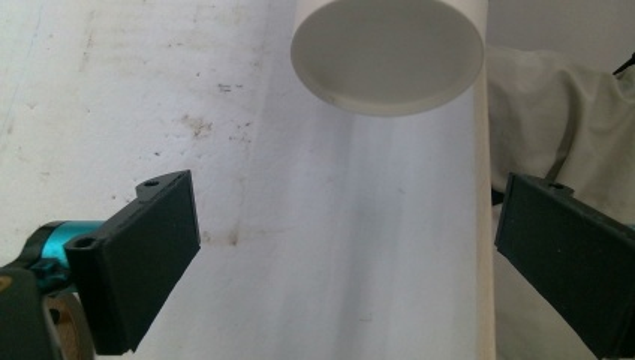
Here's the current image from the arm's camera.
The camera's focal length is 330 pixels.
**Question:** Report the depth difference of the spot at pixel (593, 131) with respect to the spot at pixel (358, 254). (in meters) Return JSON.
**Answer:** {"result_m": 0.150}

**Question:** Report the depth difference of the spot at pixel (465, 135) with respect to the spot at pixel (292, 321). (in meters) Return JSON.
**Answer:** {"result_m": 0.027}

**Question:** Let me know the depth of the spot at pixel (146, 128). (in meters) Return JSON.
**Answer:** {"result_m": 0.205}

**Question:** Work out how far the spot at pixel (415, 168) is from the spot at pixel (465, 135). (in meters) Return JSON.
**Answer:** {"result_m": 0.040}

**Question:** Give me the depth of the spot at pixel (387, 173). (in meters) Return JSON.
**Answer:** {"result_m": 0.198}

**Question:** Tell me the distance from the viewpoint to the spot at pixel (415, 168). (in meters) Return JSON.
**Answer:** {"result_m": 0.199}

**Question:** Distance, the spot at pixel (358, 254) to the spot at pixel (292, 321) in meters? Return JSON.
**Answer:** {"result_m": 0.052}

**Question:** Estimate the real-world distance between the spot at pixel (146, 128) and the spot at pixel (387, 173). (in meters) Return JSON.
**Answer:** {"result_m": 0.154}

